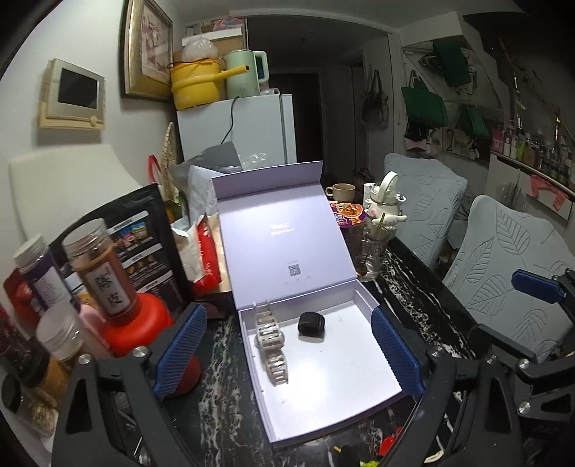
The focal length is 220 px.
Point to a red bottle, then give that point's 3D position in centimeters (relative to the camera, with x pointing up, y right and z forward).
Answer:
(137,323), at (-9.6, -17.8, 20.6)

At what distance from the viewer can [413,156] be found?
158.2 cm

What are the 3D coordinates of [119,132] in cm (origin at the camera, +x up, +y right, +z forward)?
(32.4, -48.6, 44.2)

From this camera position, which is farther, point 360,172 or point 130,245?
point 360,172

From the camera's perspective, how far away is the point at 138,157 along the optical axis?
0.572m

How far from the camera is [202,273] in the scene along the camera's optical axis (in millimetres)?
371

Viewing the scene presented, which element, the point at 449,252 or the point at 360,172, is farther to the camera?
the point at 360,172

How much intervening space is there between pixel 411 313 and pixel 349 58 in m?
3.117

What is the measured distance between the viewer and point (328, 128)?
3.330 m

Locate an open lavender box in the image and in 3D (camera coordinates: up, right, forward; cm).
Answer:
(374, 363), at (-19.1, 14.0, 29.4)

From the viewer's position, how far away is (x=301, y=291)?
37.0 centimetres

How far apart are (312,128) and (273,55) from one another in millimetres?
1468

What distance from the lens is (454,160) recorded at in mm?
1687

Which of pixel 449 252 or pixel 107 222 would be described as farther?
pixel 449 252

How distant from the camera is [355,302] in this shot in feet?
1.326

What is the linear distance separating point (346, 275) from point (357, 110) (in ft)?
9.684

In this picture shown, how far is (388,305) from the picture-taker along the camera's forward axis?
0.398 meters

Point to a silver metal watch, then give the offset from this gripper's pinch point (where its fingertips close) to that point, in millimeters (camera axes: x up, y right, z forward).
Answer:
(271, 337), offset (-103, -21, 170)

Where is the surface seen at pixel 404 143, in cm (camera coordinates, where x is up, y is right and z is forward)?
(86.1, 101.8, 156.0)

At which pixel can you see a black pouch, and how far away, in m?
(140, 237), 0.277 m

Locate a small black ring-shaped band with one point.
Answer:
(312, 324)

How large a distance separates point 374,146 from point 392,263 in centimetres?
206.5
